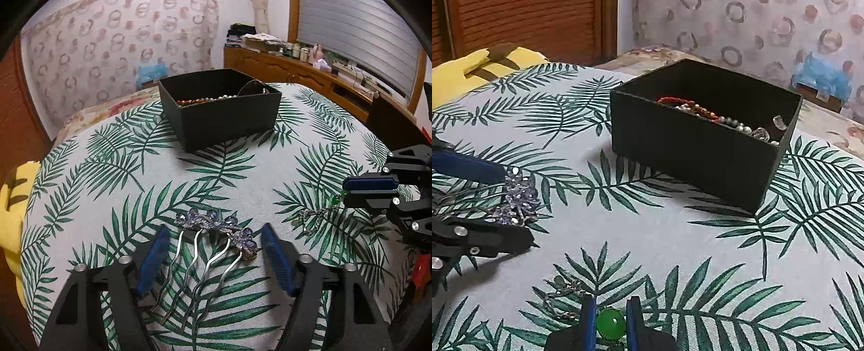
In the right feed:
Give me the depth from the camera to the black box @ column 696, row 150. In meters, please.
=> 0.215 m, roughly.
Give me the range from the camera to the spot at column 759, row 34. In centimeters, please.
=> The depth is 184.2 cm.
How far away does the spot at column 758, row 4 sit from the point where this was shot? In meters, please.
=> I'd estimate 1.737 m.
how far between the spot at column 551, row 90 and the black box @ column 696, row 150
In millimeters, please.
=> Around 243 mm, point to point.
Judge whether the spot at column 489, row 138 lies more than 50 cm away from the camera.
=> No
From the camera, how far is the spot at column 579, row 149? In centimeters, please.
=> Looks like 26.7 cm.
